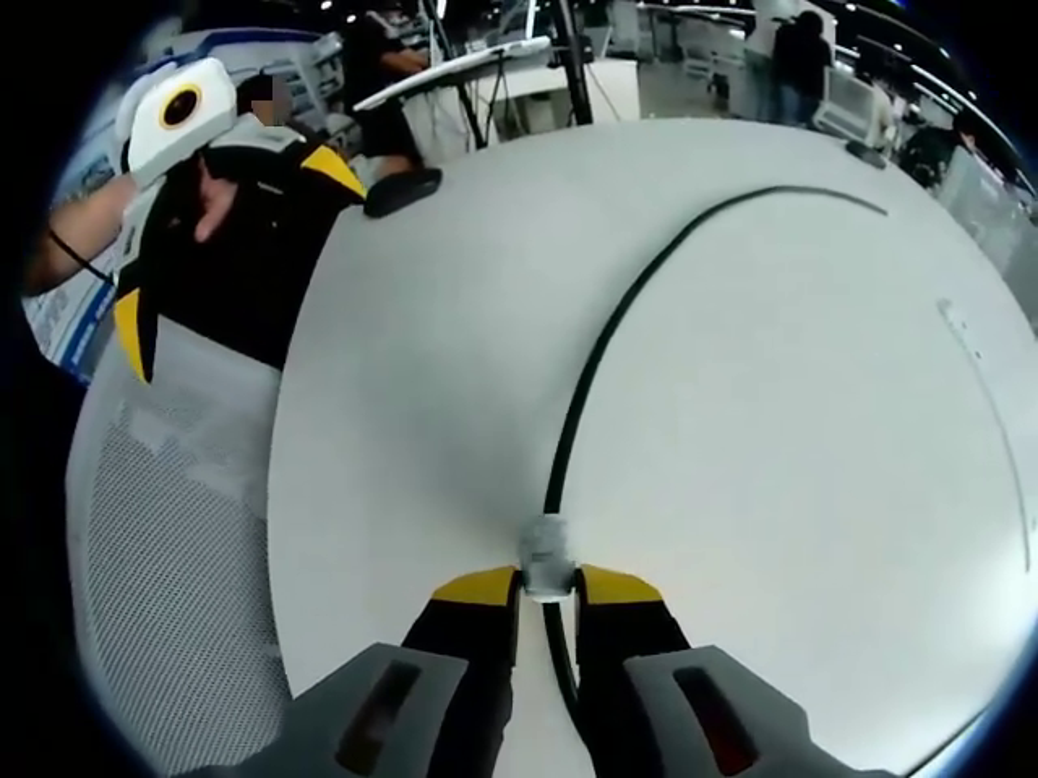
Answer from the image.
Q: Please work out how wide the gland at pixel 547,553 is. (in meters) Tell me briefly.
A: Measured across, the gland at pixel 547,553 comes to 0.016 m.
